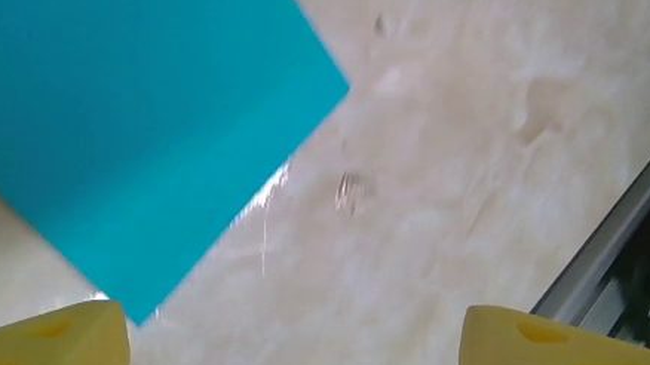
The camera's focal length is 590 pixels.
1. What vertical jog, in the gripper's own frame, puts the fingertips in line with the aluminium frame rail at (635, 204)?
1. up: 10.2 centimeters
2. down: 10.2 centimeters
2. down: 10.2 centimeters
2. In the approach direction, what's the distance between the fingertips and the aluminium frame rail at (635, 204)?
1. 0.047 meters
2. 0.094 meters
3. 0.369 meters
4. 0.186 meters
4. 0.186 meters
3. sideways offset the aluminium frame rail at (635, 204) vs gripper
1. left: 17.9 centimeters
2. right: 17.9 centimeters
2. right: 17.9 centimeters
